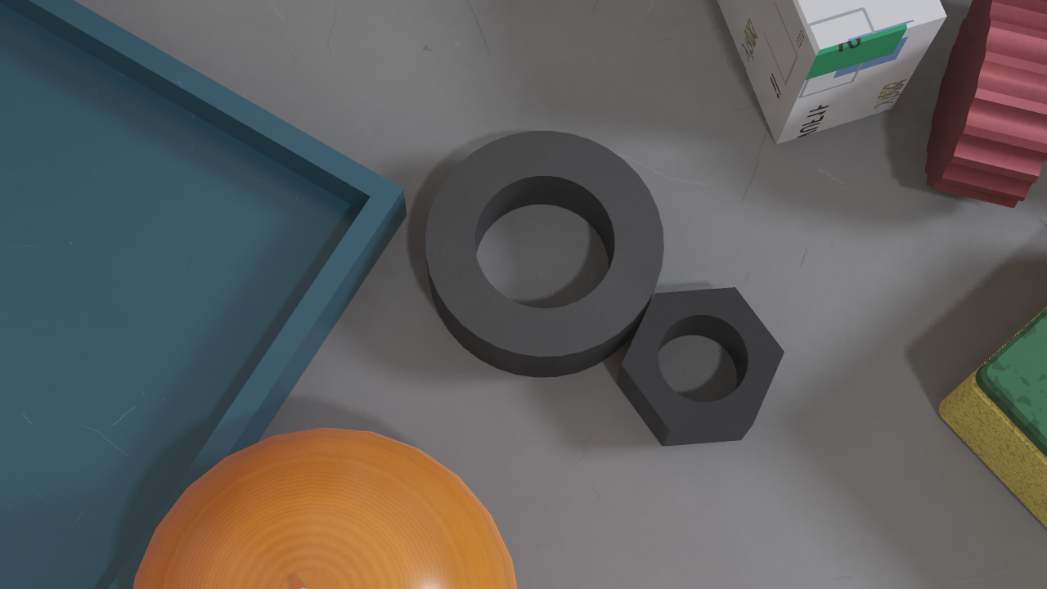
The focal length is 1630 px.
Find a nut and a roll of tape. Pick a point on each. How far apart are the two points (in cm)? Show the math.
Nut: at (719, 325), depth ≈ 37.3 cm
Roll of tape: at (566, 186), depth ≈ 37.9 cm
Difference across the image ≈ 4.8 cm
Depth difference = 37.9 - 37.3 = 0.6 cm
Total distance = sqrt(difference across the image^2 + depth difference^2) = sqrt(4.8^2 + 0.6^2) = 4.8 cm
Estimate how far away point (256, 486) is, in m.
0.306
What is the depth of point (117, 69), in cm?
39.7
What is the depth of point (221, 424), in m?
0.358
